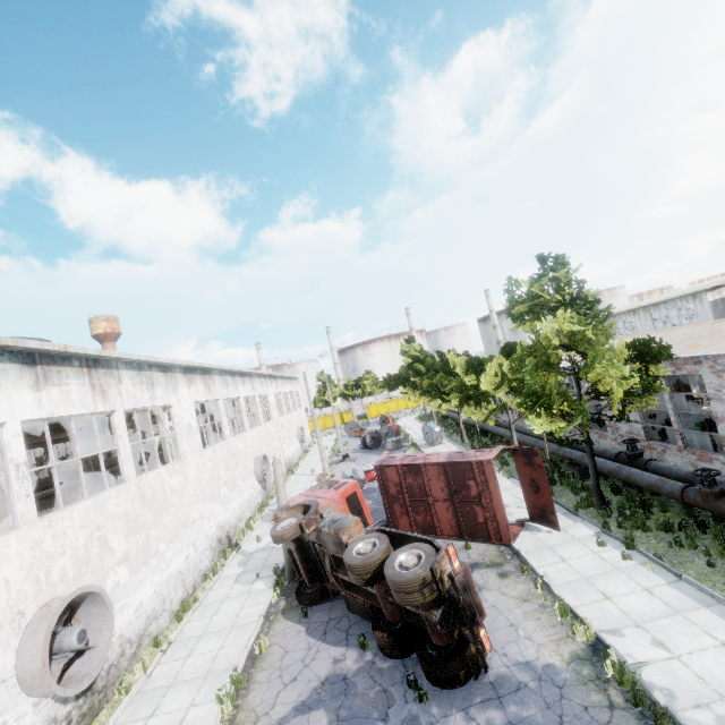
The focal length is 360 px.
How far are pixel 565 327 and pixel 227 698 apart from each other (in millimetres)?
14524

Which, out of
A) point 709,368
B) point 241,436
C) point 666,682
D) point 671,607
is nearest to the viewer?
point 666,682

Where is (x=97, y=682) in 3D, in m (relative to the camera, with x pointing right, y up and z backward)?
(-7.15, -8.65, -9.80)

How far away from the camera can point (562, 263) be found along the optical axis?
44.8 feet

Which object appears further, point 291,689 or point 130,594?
point 130,594

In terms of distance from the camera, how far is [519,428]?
83.7 ft

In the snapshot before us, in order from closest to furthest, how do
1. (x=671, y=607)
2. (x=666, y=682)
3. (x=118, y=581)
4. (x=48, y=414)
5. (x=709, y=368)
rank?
(x=666, y=682) < (x=671, y=607) < (x=48, y=414) < (x=118, y=581) < (x=709, y=368)

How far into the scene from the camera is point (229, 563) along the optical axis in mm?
17344

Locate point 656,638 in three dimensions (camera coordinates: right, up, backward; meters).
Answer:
(6.41, -6.01, -7.90)

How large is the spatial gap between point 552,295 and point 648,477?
7.39 meters

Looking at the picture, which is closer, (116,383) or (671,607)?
(671,607)

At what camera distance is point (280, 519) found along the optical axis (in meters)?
13.5

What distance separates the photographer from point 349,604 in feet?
36.9

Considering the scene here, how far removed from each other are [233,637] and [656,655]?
11.3 meters

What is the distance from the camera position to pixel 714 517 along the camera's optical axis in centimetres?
1147

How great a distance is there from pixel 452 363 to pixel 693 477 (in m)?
18.0

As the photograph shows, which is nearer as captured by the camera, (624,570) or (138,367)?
(624,570)

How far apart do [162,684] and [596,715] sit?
10.8m

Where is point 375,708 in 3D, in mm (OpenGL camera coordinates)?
(282, -7481, -7836)

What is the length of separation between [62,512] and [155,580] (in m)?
4.87

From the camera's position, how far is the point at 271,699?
8742 mm

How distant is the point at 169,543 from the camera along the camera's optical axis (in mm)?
14305

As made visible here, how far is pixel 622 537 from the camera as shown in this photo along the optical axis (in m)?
11.6
